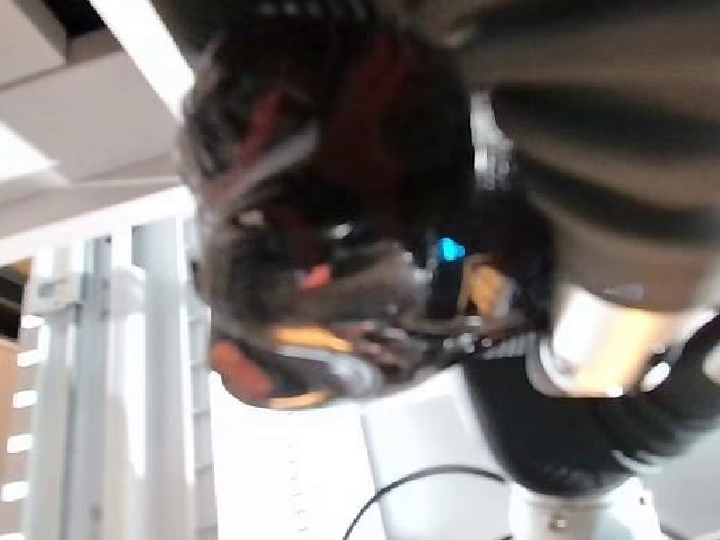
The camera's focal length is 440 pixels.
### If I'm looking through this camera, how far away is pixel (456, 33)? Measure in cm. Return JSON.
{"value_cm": 6.5}

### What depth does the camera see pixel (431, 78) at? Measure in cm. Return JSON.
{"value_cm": 8.8}

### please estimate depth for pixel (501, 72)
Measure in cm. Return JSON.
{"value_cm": 6.4}

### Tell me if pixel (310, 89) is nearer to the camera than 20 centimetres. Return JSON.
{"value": true}

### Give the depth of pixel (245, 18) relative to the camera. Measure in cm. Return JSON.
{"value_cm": 8.5}

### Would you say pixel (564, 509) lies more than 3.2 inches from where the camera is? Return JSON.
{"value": true}

